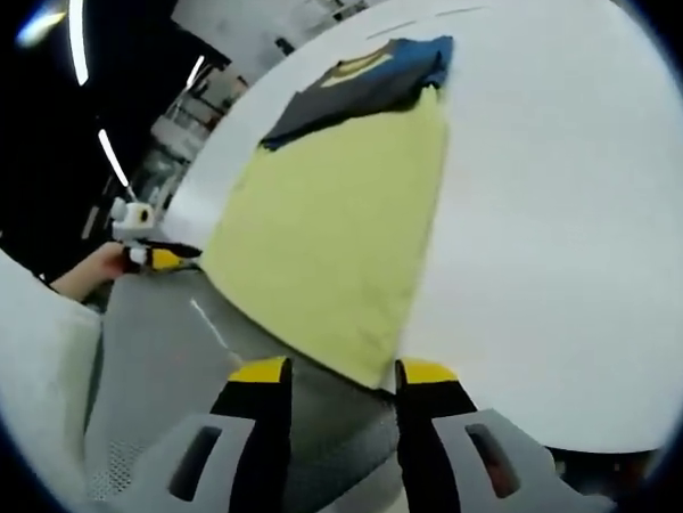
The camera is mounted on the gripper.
Input: the depth at the point at column 345, row 245? Answer in a sentence.
Output: The distance from the camera to the point at column 345, row 245 comes out to 17.2 centimetres.
Input: Straight-line distance, the garment at pixel column 335, row 231 to the point at column 177, row 124? Answer in a sentence.
Output: The garment at pixel column 335, row 231 and the point at column 177, row 124 sit about 583.7 centimetres from each other.
Input: Any idea how far the point at column 531, row 225 is from the point at column 345, row 245? Answer in a sentence.
Output: The distance of the point at column 531, row 225 from the point at column 345, row 245 is about 12.2 centimetres.
